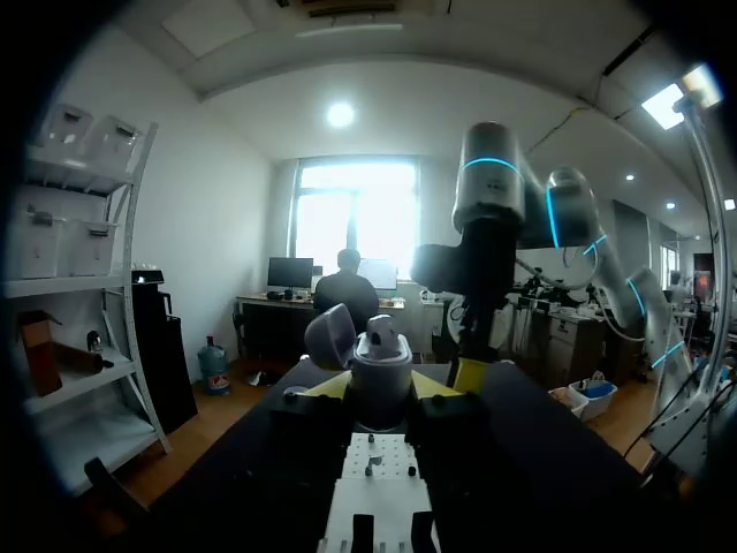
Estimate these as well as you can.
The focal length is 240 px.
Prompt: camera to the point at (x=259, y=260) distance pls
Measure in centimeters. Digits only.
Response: 276.5

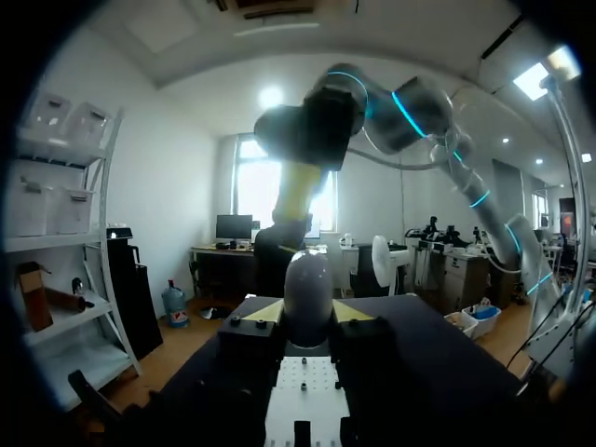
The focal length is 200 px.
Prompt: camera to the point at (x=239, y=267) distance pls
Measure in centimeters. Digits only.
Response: 269.4

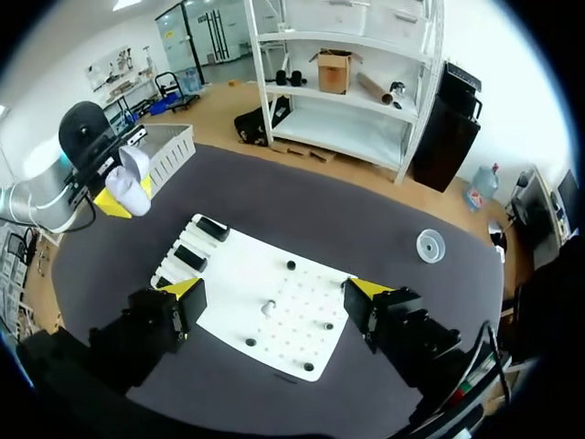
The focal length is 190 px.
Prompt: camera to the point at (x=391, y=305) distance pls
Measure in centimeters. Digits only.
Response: 6.1

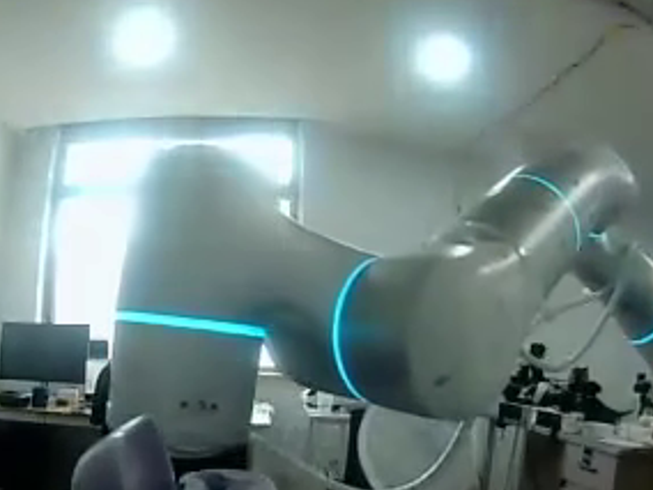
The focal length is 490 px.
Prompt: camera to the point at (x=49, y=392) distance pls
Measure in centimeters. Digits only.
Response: 219.0

